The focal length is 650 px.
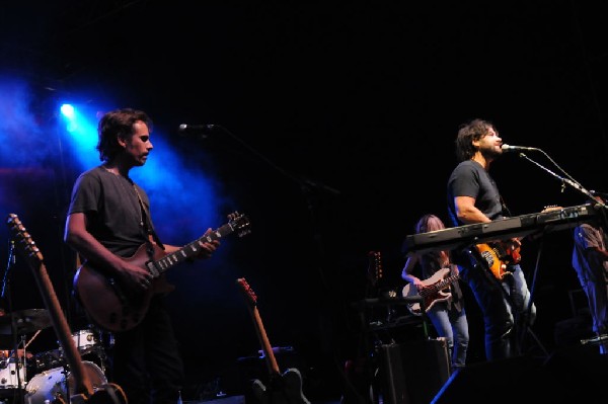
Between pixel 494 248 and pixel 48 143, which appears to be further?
pixel 48 143

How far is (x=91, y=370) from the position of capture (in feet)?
23.1

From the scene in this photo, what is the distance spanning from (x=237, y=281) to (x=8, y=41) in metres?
5.05

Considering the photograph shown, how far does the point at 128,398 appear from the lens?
3311 mm

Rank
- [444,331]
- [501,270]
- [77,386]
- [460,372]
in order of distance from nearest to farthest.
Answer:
[460,372]
[77,386]
[501,270]
[444,331]

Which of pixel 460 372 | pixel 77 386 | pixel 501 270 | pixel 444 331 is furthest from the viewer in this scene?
pixel 444 331

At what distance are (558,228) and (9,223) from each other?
318 centimetres

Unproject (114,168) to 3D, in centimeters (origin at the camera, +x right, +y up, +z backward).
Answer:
(-113, 20, -390)

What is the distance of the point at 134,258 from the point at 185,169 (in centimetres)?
632

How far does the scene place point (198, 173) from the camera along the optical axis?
9758 millimetres

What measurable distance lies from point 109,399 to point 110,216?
0.97 meters

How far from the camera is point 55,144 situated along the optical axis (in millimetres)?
9508

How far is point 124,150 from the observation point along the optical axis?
3924 mm

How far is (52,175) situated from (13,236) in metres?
5.95

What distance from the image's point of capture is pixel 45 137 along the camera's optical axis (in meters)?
9.42

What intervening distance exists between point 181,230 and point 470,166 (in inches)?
239

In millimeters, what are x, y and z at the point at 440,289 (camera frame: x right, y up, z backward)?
(1407, -900, -6750)

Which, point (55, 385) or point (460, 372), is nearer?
point (460, 372)

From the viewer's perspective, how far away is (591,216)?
3.60 metres

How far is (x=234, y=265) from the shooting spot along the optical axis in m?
9.63

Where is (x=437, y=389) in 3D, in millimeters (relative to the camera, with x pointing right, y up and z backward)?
(948, -1334, -4652)

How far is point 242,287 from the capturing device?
22.0 feet
